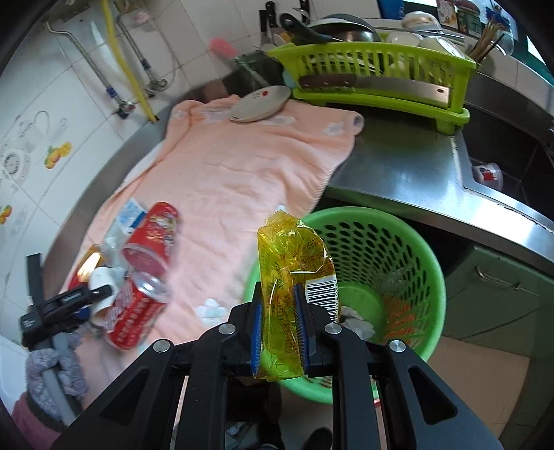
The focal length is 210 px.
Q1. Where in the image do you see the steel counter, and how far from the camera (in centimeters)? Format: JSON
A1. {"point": [415, 166], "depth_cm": 27.9}

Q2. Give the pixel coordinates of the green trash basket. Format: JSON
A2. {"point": [398, 249]}

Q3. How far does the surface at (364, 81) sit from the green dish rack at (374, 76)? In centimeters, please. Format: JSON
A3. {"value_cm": 2.3}

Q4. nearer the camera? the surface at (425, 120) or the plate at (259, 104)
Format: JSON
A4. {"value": "surface at (425, 120)"}

